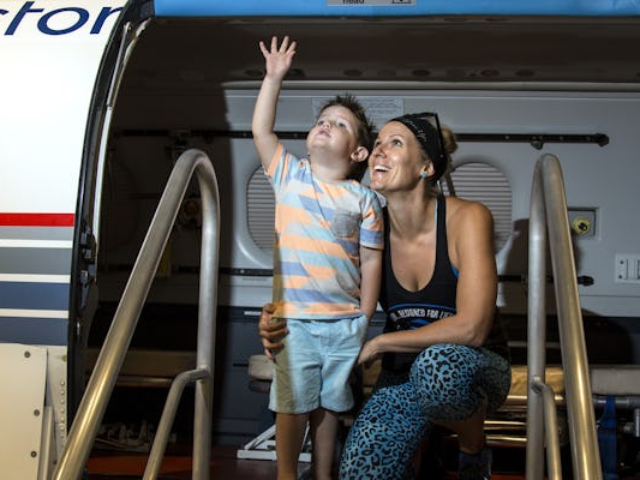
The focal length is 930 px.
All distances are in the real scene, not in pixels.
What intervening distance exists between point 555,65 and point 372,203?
1.93m

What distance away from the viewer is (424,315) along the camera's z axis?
9.79 ft

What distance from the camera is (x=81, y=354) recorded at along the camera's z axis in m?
2.91

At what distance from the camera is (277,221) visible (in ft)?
10.0

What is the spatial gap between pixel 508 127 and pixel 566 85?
357 millimetres

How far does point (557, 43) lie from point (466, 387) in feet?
7.15

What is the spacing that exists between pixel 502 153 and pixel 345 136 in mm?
1976

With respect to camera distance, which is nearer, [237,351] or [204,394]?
[204,394]

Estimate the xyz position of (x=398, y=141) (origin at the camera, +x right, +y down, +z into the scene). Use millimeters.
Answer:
(256, -324, 3040)

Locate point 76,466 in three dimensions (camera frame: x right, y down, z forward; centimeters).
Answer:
(-54, 50, 206)

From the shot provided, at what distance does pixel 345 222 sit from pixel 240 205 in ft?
6.83

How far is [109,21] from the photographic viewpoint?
124 inches

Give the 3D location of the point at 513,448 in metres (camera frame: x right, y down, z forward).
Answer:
(1.00, 1.08, 4.77)

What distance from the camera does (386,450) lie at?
268cm

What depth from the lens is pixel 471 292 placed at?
110 inches

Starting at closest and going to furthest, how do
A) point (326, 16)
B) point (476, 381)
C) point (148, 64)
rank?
point (476, 381)
point (326, 16)
point (148, 64)

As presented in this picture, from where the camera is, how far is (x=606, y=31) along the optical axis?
397cm

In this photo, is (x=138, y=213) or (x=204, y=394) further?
(x=138, y=213)

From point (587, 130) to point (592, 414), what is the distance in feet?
10.1

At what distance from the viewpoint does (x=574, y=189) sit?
15.8 ft

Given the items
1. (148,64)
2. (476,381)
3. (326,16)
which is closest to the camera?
(476,381)

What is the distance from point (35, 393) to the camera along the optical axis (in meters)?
2.91

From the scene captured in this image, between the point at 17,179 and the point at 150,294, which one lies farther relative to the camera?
the point at 150,294
